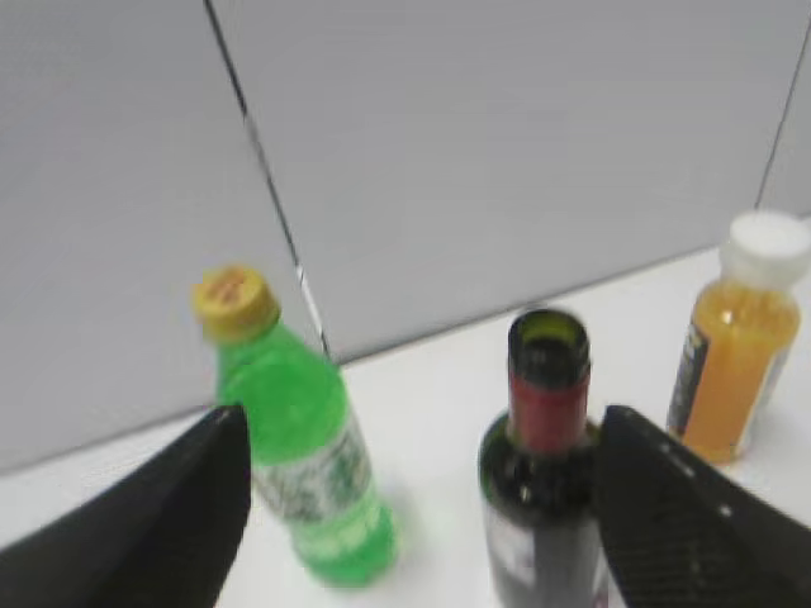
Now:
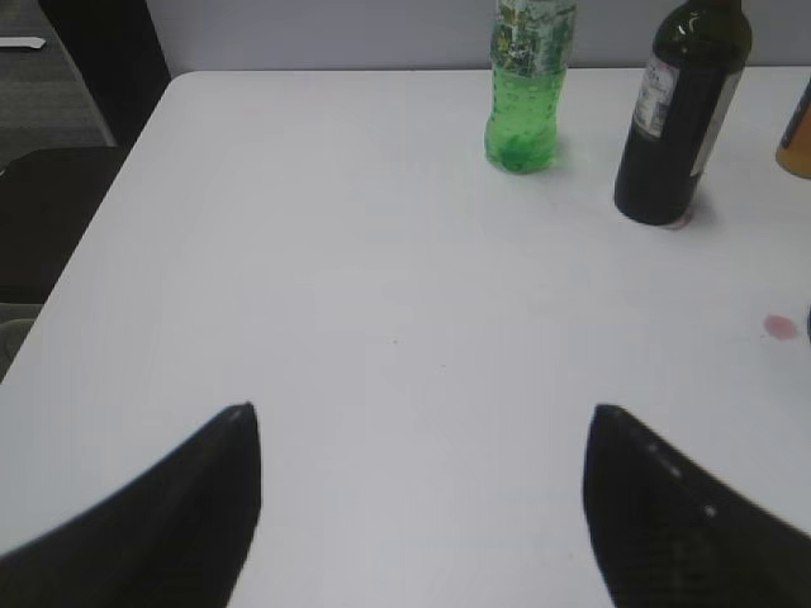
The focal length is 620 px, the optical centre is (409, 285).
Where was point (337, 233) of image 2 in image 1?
out of view
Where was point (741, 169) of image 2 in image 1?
hidden
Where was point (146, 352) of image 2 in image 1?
out of view
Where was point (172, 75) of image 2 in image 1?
out of view
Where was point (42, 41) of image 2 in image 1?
out of view
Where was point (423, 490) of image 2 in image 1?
out of view
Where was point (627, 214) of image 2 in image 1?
out of view
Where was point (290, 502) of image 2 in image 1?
out of view
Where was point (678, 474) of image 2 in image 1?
on the gripper
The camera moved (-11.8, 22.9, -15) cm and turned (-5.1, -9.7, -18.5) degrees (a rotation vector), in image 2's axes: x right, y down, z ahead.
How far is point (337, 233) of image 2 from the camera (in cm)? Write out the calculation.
Same point in image 1: out of view, so can't triangulate
Estimated depth ≈ 48.8 cm
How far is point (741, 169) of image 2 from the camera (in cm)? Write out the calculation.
Same point in image 1: hidden, so can't triangulate
Estimated depth ≈ 52.8 cm
